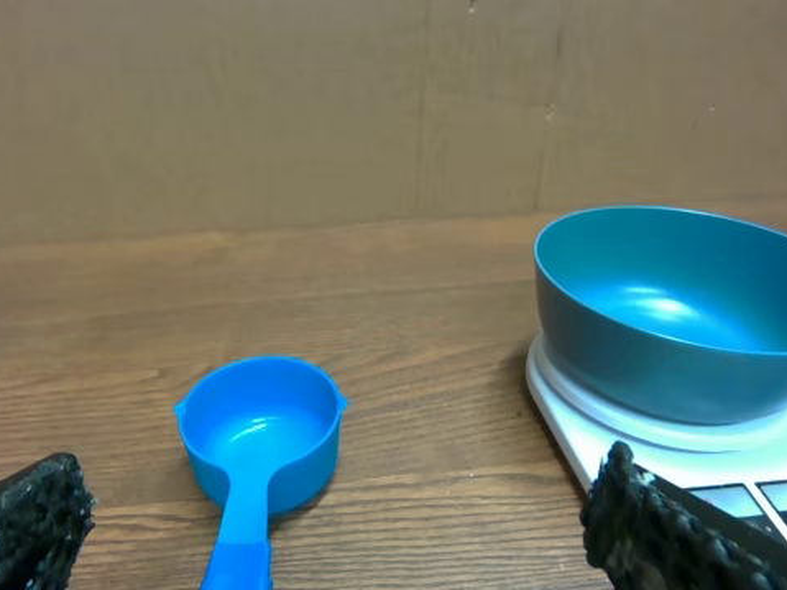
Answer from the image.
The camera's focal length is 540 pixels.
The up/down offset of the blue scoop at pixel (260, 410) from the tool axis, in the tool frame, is 13.7 cm down.
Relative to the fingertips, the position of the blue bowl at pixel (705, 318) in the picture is higher.
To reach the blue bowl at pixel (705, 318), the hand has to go right.
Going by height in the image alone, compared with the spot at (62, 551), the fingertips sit higher.
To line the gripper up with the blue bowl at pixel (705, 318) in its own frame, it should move 24.0 cm to the right and 9.8 cm down.
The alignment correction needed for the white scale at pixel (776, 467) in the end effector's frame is 22.6 cm to the right and 13.2 cm down.
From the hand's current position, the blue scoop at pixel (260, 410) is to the left.
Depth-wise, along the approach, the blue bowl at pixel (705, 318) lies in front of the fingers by 24.2 cm.
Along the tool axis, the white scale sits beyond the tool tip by 14.0 cm.
